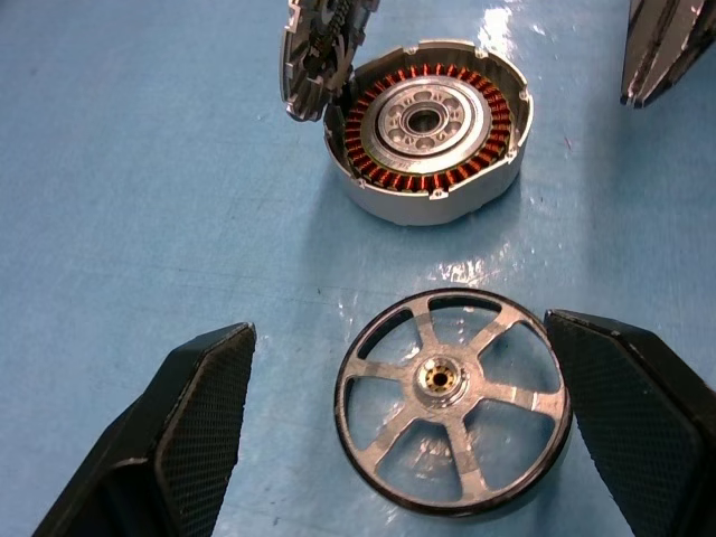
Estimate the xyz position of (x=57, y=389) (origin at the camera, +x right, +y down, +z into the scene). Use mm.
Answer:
(-151, 57, 217)

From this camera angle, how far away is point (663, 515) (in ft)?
0.22

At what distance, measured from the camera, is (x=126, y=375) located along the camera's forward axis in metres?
0.21

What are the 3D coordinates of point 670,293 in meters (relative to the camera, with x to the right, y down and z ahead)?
(0.127, 0.008, 0.179)

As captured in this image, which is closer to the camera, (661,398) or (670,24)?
(661,398)

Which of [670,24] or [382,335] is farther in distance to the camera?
[382,335]

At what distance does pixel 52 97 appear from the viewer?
30.2 cm

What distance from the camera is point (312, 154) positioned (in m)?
0.24

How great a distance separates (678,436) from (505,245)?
5.71 inches

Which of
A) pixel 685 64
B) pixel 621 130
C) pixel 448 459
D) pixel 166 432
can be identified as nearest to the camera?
pixel 166 432

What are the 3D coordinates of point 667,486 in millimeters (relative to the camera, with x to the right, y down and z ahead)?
(45, 31, 65)

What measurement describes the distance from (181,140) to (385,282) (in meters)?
0.16

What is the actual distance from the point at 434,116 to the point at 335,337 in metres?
0.11

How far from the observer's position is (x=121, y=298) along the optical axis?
0.755 feet

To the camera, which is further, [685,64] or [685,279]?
[685,279]

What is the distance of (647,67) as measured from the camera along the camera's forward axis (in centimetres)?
13.7

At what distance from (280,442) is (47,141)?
0.25 metres

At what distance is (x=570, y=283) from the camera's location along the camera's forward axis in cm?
18.8

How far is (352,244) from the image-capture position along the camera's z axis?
8.50 inches

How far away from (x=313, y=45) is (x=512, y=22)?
0.15 metres

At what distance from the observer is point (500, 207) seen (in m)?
0.21

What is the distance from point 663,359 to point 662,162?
0.17 m

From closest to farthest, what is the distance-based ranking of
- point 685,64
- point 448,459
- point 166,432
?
point 166,432 < point 685,64 < point 448,459
